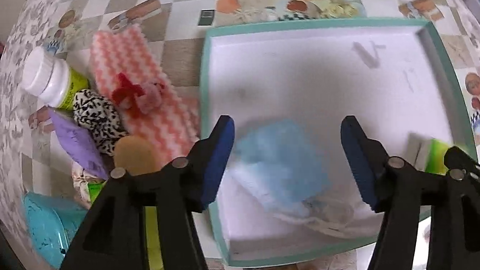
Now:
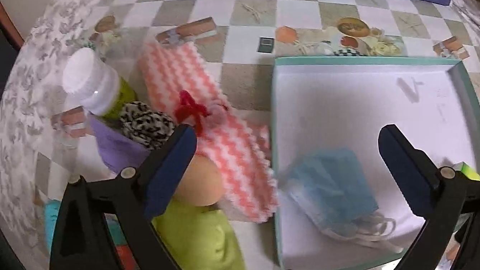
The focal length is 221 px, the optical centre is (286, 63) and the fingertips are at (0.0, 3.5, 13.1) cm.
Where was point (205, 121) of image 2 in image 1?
[139, 101]
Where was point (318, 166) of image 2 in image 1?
[261, 141]
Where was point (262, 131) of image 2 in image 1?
[192, 107]
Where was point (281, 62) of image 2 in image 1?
[215, 33]
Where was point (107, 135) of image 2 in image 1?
[60, 124]
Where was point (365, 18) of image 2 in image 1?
out of view
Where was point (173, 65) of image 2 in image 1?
[119, 49]
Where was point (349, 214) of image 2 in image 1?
[299, 194]
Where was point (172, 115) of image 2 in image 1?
[111, 98]
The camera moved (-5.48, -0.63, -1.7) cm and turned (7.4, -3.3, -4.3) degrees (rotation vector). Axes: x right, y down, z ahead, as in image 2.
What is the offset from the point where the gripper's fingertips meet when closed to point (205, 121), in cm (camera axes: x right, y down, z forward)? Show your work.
Match in image 1: (139, 101)
Lens distortion: too large to triangulate
Depth: about 19.2 cm
Right of the camera: about -7.6 cm
Down from the camera: about 5.4 cm
From the fingertips = (right, down, depth) - fingertips = (-7.6, 5.4, 19.2) - (0.0, 3.5, 13.1) = (-7.6, 1.9, 6.1) cm
Between the fingers? no
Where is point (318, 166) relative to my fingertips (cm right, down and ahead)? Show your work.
Match in image 1: (261, 141)
Lens distortion: too large to triangulate
Depth: about 19.1 cm
Right of the camera: about 3.1 cm
Down from the camera: about 9.7 cm
From the fingertips = (right, down, depth) - fingertips = (3.1, 9.7, 19.1) - (0.0, 3.5, 13.1) = (3.1, 6.2, 6.0) cm
Between the fingers? no
